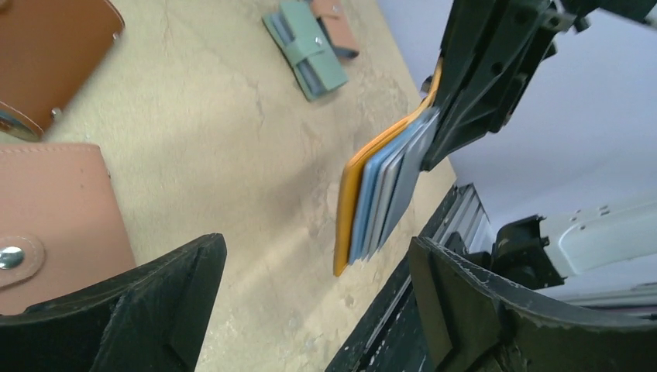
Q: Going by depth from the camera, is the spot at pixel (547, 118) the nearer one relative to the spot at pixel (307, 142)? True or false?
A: false
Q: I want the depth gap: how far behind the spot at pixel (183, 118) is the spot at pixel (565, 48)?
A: Depth difference is 0.304 m.
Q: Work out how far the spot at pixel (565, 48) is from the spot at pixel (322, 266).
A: The distance is about 0.564 m.
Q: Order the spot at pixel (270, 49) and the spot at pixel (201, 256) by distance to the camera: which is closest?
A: The spot at pixel (201, 256).
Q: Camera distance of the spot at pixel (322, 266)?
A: I'd say 0.322 m.
